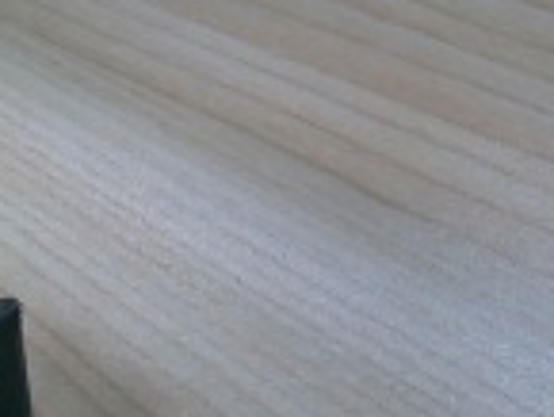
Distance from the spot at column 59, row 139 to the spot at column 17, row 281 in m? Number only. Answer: 0.023
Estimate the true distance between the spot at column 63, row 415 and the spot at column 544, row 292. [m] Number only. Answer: 0.063
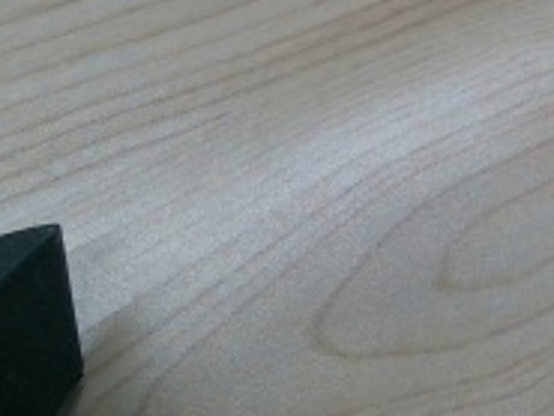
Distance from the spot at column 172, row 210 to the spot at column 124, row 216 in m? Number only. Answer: 0.008
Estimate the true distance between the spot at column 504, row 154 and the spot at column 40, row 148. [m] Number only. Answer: 0.079
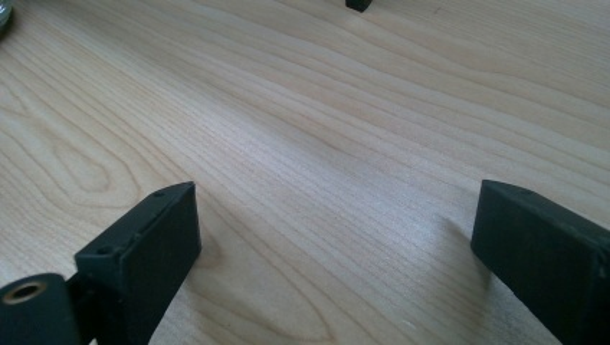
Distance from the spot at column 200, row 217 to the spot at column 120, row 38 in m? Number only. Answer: 0.103
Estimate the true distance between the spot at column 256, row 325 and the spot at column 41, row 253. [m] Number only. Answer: 0.073
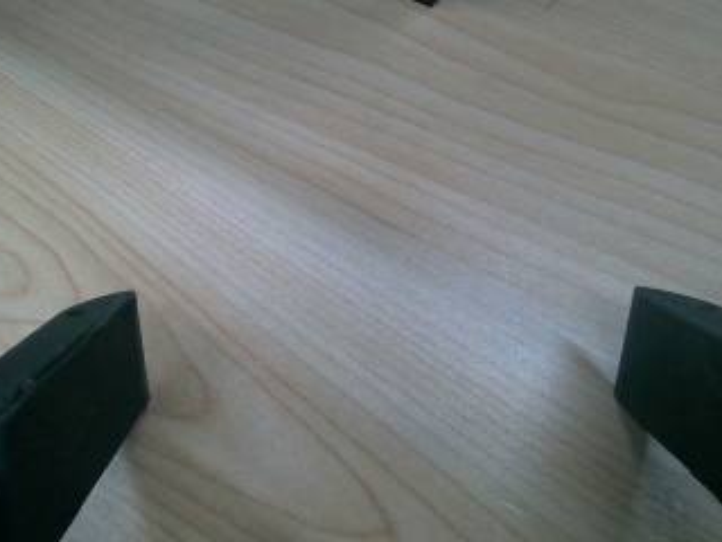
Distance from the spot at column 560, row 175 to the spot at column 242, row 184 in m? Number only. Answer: 0.078
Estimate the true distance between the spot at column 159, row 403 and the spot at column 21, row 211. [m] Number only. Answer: 0.060
